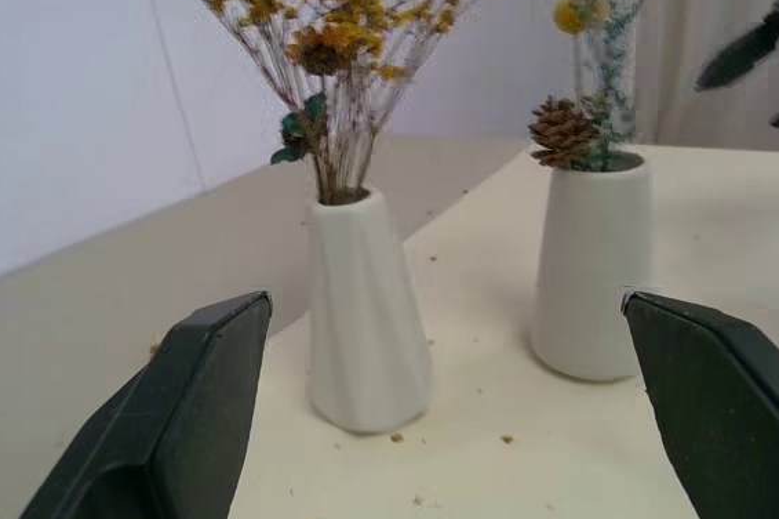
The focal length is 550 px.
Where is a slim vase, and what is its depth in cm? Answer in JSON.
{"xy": [370, 383], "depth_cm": 31.0}
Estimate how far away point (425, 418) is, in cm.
33.2
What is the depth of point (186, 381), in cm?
6.7
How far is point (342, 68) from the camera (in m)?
0.25
